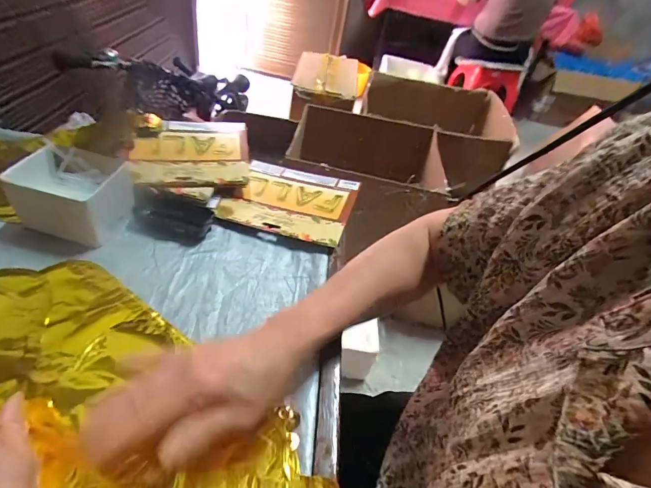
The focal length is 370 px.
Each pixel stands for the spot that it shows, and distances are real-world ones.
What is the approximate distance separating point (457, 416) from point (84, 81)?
1085 millimetres

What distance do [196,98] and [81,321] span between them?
1.241 metres

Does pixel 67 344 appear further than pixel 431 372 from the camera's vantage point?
No

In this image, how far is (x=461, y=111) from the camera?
1.844 m

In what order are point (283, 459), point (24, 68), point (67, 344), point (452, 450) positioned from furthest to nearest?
1. point (24, 68)
2. point (67, 344)
3. point (283, 459)
4. point (452, 450)

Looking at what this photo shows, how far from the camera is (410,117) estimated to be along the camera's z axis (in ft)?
5.683

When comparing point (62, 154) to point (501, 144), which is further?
point (501, 144)

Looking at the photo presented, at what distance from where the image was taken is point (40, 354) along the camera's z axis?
1.124 feet

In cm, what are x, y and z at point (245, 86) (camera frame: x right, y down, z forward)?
(-43.6, -84.5, 193.2)

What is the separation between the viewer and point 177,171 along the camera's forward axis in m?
0.530

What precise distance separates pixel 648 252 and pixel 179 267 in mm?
430

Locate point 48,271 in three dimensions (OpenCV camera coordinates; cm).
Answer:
(-33.1, 3.3, 40.6)

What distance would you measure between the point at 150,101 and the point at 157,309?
0.843m

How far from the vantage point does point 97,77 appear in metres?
0.895

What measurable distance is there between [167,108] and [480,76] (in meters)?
2.027

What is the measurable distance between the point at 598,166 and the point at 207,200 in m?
0.436

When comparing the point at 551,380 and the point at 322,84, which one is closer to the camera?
the point at 551,380

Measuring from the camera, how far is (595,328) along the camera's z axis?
0.665 ft

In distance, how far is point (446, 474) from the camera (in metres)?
0.266

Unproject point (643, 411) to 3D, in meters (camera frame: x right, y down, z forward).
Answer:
(0.136, 0.072, 0.174)

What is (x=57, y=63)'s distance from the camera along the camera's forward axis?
0.829 m

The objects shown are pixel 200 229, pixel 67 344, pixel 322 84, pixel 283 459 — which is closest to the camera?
pixel 283 459

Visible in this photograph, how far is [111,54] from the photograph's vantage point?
885mm
